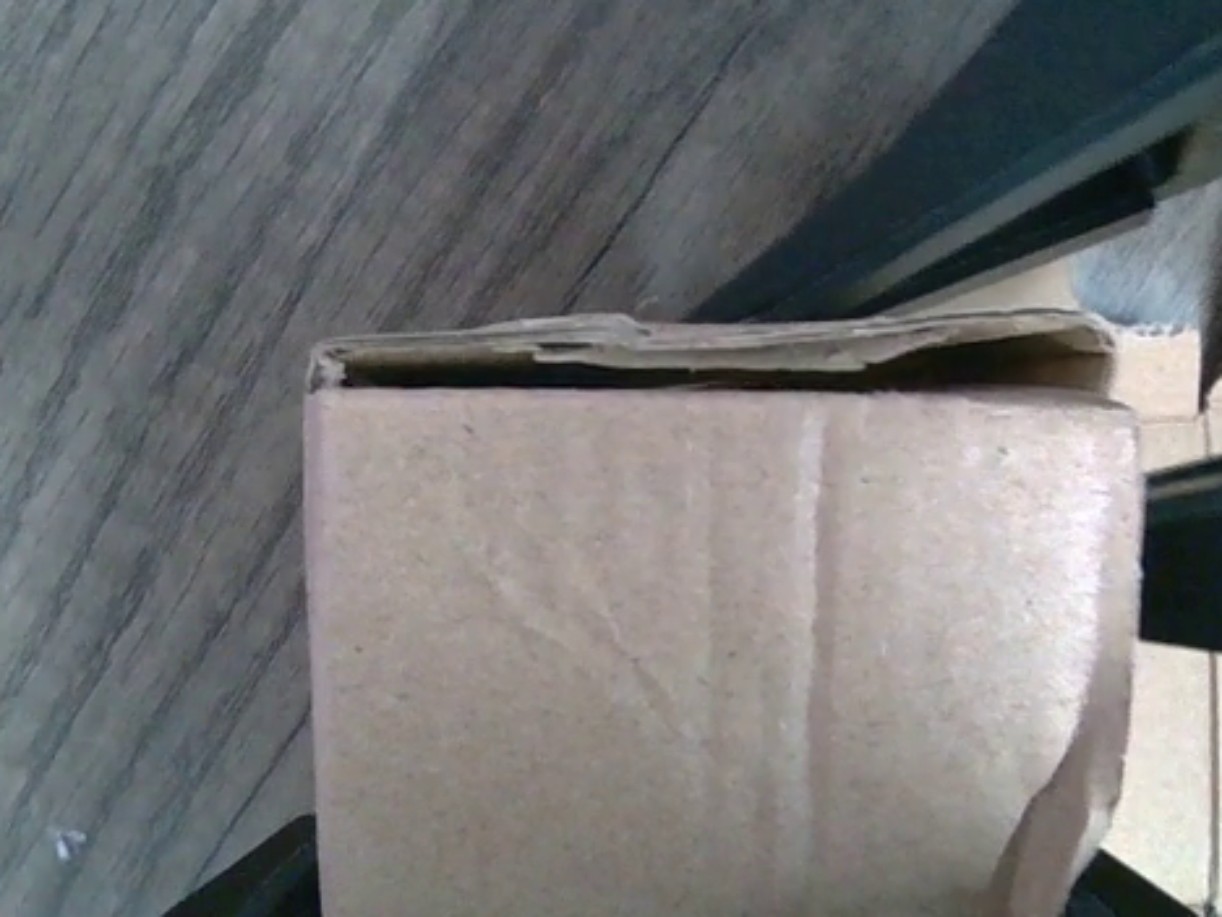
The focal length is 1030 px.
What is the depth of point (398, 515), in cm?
6.5
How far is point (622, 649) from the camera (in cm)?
6.7
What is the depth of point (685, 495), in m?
0.07
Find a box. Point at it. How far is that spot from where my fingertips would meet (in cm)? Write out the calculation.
Where the fingertips would meet: at (672, 870), depth ≈ 9.5 cm
Box: at (721, 633), depth ≈ 6.8 cm
Ahead = object depth - fingertip depth = 6.8 - 9.5 = -2.7 cm
Right of the fingertips ≈ 0.3 cm
Down from the fingertips ≈ -2.6 cm
Straight-line distance = √(ahead² + right² + down²) = √((-2.7)² + 0.3² + (-2.6)²) = 3.8 cm
